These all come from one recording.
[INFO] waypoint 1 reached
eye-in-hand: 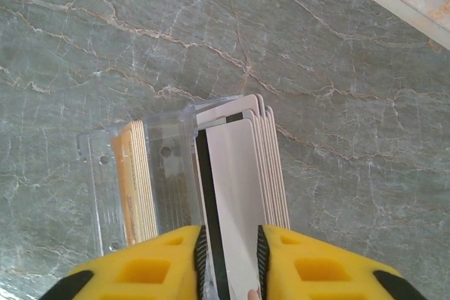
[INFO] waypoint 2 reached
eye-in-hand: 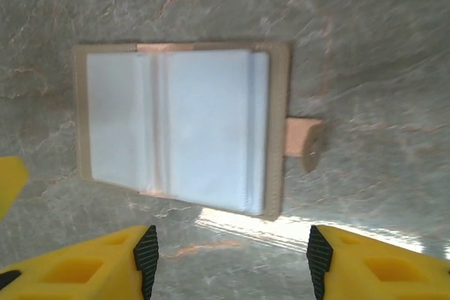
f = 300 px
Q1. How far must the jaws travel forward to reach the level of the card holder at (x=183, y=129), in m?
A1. Around 0.098 meters

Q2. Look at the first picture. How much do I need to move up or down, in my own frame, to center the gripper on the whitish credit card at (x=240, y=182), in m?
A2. 0.001 meters up

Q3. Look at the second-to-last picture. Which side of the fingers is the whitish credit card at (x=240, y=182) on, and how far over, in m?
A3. 0.003 meters right

